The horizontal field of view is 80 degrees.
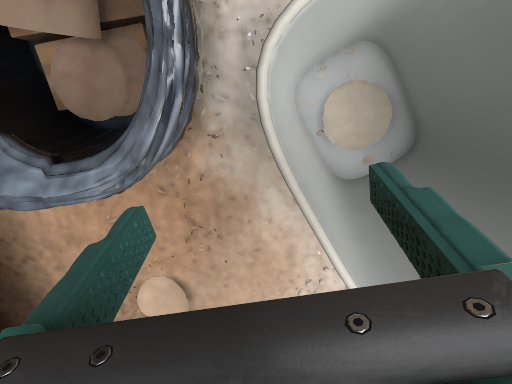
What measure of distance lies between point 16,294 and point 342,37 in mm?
710

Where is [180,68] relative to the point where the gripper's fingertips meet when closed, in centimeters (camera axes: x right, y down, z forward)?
(-6.1, -10.5, 9.5)

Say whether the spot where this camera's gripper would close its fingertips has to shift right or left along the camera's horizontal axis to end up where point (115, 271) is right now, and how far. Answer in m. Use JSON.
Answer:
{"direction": "left", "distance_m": 0.055}

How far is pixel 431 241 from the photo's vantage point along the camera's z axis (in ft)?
0.29

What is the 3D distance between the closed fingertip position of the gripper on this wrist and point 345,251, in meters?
0.12

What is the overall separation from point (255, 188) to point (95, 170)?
262 mm

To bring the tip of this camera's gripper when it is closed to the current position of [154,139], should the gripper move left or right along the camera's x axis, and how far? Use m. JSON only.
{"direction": "left", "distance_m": 0.088}

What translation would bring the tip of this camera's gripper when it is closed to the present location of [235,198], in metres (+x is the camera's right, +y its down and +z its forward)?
(-0.033, 0.005, 0.347)

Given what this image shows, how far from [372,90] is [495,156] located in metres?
0.18

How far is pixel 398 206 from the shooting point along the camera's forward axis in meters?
0.11

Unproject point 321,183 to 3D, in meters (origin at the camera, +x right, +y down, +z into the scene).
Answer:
(0.067, -0.009, 0.315)

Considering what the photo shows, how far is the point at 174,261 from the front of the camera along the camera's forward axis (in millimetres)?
545

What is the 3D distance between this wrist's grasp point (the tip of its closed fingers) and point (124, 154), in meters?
0.16

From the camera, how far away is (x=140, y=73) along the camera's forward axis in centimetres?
37.8

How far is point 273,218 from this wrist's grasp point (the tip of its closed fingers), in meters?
0.36

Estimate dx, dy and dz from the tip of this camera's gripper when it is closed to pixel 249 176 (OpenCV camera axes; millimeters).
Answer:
(-10, -30, 333)

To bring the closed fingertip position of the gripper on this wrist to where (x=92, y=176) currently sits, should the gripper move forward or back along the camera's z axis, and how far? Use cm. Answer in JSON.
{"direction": "forward", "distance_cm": 11.9}

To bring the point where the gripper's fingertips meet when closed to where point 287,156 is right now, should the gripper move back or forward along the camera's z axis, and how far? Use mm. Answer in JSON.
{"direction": "forward", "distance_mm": 43}

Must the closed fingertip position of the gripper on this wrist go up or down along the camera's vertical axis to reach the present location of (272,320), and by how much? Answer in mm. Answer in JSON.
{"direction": "down", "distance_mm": 20}

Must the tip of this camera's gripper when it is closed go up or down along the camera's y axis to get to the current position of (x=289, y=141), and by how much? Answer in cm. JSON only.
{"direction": "up", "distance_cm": 4.4}
